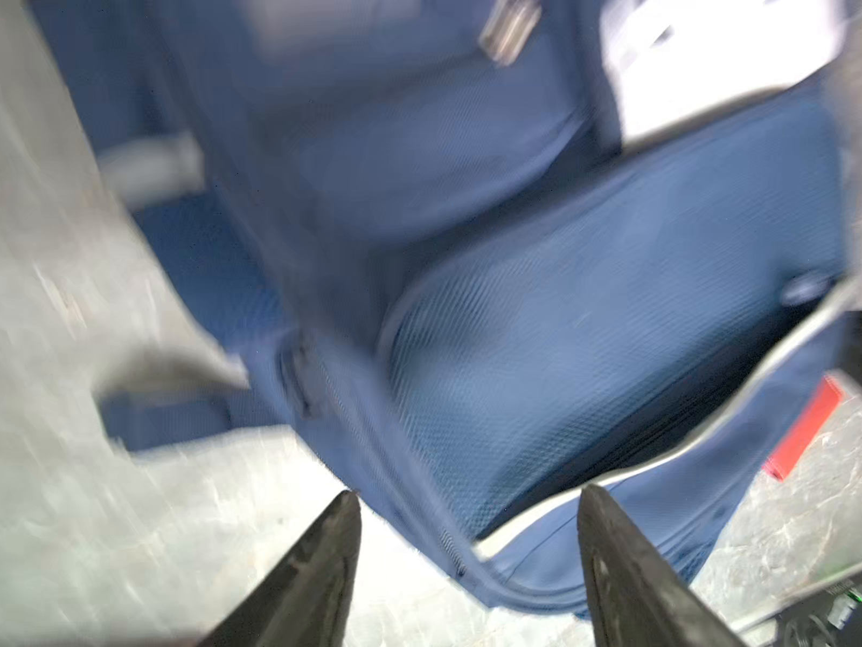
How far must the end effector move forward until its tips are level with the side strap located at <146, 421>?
7.9 cm

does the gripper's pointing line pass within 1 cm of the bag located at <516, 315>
no

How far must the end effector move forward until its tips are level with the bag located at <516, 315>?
5.9 cm

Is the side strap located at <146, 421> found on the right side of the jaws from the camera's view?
no

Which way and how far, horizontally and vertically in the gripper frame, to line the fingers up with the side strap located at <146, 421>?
left 16.1 cm, then down 4.1 cm

